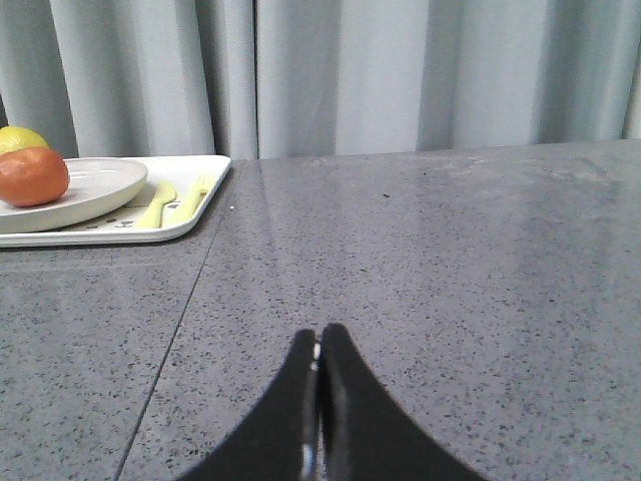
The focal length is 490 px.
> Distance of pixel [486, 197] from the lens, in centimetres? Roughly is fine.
approximately 51 centimetres
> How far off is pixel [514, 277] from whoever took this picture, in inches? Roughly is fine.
approximately 14 inches
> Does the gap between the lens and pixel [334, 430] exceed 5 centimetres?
yes
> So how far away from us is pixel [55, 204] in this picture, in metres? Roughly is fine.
approximately 0.52 metres
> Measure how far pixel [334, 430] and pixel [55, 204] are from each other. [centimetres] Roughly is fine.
approximately 52 centimetres
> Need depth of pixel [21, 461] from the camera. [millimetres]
approximately 214 millimetres
